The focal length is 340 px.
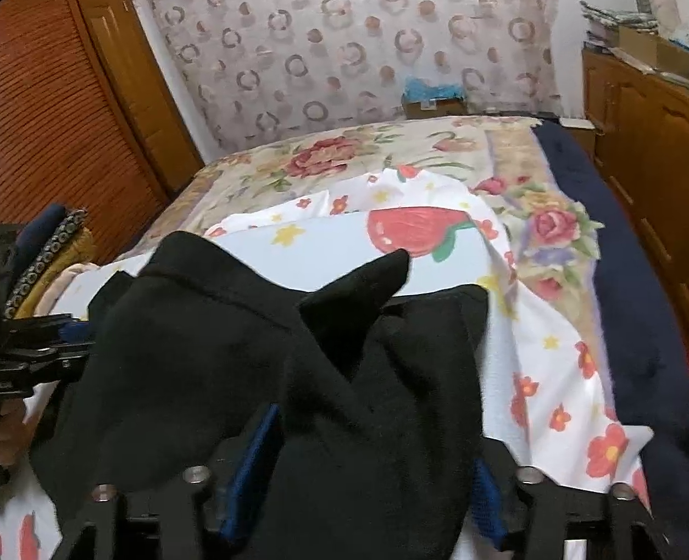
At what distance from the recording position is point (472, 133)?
3.381ft

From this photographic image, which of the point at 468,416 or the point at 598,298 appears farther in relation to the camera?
the point at 598,298

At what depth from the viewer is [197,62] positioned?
1660 mm

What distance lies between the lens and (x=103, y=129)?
3.141 ft

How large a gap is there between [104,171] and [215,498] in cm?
134.8

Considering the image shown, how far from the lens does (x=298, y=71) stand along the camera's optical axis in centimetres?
166.9

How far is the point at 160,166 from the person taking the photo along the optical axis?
1.231 m

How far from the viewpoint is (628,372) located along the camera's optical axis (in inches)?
13.98

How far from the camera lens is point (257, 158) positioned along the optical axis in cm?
137.5

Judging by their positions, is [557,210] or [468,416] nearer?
[468,416]

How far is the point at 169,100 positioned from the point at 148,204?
1.050 metres

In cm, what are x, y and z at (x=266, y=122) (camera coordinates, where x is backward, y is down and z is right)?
(-194.8, -99.8, -49.7)

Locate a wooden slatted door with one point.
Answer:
(9, 141)

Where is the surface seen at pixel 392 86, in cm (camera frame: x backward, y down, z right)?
(-164.3, -107.7, 24.3)

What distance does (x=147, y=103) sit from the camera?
1.557 m

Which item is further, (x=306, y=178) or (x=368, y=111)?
(x=368, y=111)

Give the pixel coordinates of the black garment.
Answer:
(311, 361)

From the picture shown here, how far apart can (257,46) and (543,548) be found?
2.154 metres

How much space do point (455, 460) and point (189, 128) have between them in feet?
7.997

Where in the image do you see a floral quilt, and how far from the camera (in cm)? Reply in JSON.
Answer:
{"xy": [344, 152], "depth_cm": 115.8}
